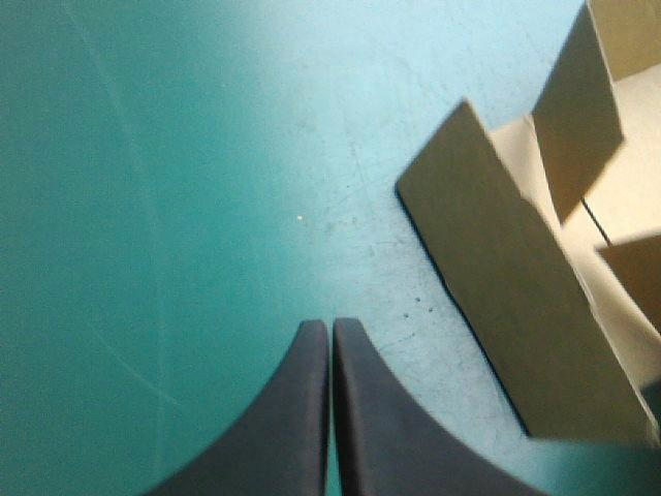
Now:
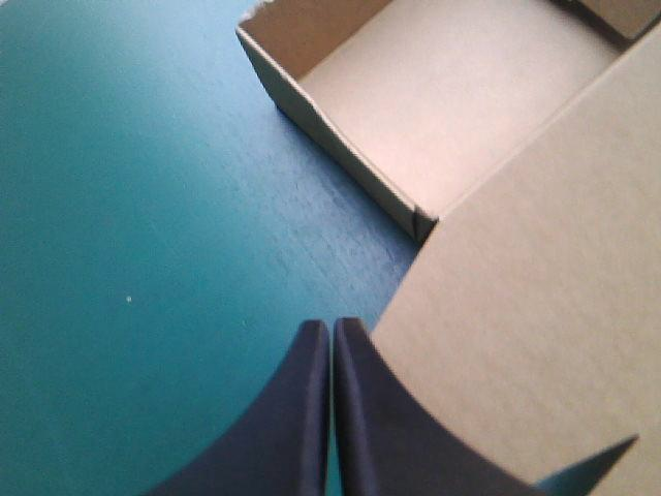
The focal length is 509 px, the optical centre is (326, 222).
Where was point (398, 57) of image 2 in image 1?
out of view
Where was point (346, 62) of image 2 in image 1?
[629, 77]
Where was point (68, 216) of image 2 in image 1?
[262, 106]
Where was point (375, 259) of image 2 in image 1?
hidden
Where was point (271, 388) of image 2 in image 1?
on the gripper
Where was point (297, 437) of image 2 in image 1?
on the gripper
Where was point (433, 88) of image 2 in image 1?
out of view
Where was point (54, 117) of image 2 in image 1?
out of view
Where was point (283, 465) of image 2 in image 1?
on the gripper
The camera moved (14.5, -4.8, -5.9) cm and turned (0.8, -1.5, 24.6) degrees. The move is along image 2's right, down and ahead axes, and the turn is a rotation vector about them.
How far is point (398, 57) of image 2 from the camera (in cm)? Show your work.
In image 1: out of view, so can't triangulate
Estimated depth ≈ 41.4 cm
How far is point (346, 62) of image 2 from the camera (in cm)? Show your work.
In image 1: (629, 77)
Lens distortion: small
With the camera's turn undone = (629, 77) rotated by (-0.8, 1.5, -24.6) degrees = (557, -34)
Shift in x = 557 − 346 = 211 px
Pixels from centre = 557 − 326 = 231 px
Depth = (focal length × move right − pixels from centre × move ahead) / shift = (509 × 14.5 − 231 × (-5.9)) / 211 = (7380.5 − (-1362.9)) / 211 = 8743.4 / 211 = 41.4 cm
